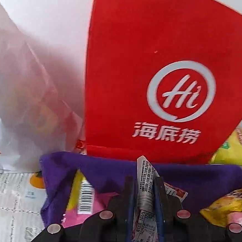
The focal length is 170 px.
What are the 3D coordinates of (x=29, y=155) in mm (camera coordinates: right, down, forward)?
(-125, 43, 202)

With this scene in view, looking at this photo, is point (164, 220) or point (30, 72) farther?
point (30, 72)

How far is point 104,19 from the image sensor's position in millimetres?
134

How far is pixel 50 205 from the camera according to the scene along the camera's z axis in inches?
6.99

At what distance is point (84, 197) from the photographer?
0.161 meters

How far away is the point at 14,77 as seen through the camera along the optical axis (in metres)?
0.153

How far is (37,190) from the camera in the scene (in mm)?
220

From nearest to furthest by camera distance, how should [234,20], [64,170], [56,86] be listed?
[234,20], [64,170], [56,86]

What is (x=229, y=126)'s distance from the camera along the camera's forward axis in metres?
0.216

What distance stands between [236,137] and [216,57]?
9.77 inches

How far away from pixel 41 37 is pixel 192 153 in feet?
1.055

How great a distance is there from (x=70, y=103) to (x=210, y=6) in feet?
0.938

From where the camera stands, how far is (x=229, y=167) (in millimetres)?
263

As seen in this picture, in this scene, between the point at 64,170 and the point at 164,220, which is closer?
the point at 164,220

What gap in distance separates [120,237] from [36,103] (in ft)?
0.598

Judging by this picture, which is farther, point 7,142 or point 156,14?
point 7,142

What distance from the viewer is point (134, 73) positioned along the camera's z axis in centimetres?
17.3

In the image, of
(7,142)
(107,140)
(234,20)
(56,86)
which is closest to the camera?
(234,20)

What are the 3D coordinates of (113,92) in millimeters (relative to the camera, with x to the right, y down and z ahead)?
(-9, -31, 188)

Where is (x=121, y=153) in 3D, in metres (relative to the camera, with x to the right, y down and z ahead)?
(0.001, 0.049, 0.252)

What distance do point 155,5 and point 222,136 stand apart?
0.211m

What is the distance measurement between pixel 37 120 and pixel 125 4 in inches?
6.36

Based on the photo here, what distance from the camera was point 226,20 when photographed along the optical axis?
123mm
